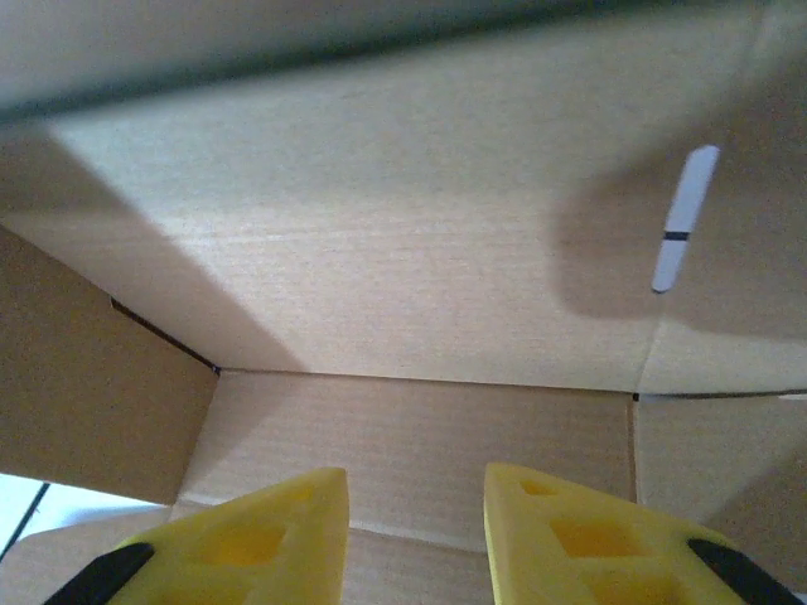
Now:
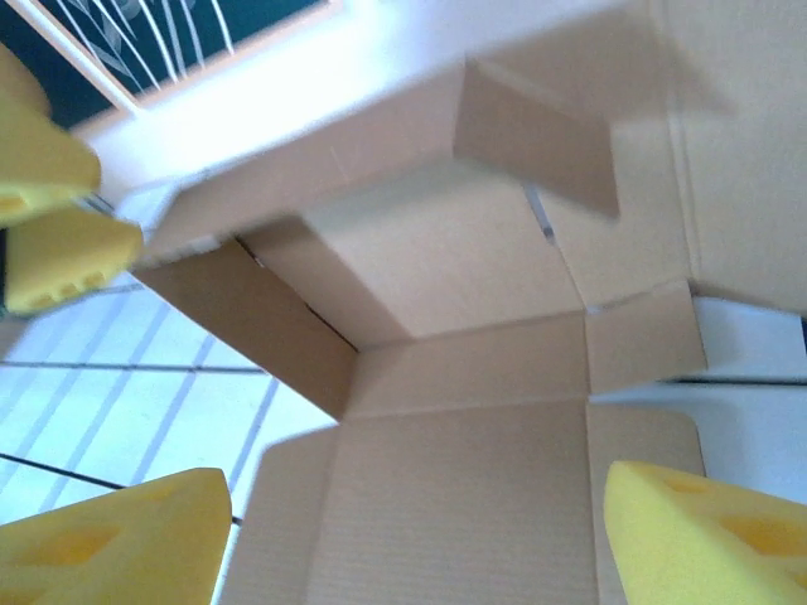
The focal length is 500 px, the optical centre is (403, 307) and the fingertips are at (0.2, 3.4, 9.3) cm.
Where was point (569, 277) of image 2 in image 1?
[642, 351]
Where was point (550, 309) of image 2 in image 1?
[577, 383]
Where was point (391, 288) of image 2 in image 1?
[281, 301]
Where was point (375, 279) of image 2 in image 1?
[248, 284]
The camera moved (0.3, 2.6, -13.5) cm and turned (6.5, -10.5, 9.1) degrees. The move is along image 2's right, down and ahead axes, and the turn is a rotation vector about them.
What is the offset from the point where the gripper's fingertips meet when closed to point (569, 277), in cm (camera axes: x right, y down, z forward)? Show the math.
Same point in image 1: (642, 351)
Lens distortion: small
With the camera's turn undone = (642, 351) rotated by (-6.5, 10.5, -9.1) degrees = (780, 366)
Disparity in x = 780 − 569 = 211 px
Pixels from centre = 780 − 403 = 377 px
Depth = (focal length × move right − pixels from centre × move ahead) / disparity = (500 × 0.3 − 377 × (-13.5)) / 211 = (150 − (-5089.5)) / 211 = 5239.5 / 211 = 24.8 cm
Right of the camera = (x − centre x) × depth / focal length = (569 − 403) × 24.8 / 500 = 8.2 cm
Down from the camera = (y − centre y) × depth / focal length = (277 − 307) × 24.8 / 500 = -1.5 cm
Offset = (right, down, depth) − fingertips = (8.2, -1.5, 24.8) − (0.2, 3.4, 9.3) = (8.0, -4.9, 15.5) cm
Between the fingers? no
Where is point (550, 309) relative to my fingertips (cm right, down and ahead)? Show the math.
Same point in image 1: (577, 383)
Lens distortion: small
With the camera's turn undone = (577, 383) rotated by (-6.5, 10.5, -9.1) degrees = (709, 412)
Disparity in x = 709 − 550 = 159 px
Pixels from centre = 709 − 403 = 306 px
Depth = (focal length × move right − pixels from centre × move ahead) / disparity = (500 × 0.3 − 306 × (-13.5)) / 159 = (150 − (-4131)) / 159 = 4281 / 159 = 26.9 cm
Right of the camera = (x − centre x) × depth / focal length = (550 − 403) × 26.9 / 500 = 7.9 cm
Down from the camera = (y − centre y) × depth / focal length = (309 − 307) × 26.9 / 500 = 0.1 cm
Offset = (right, down, depth) − fingertips = (7.9, 0.1, 26.9) − (0.2, 3.4, 9.3) = (7.7, -3.3, 17.6) cm
Between the fingers? no
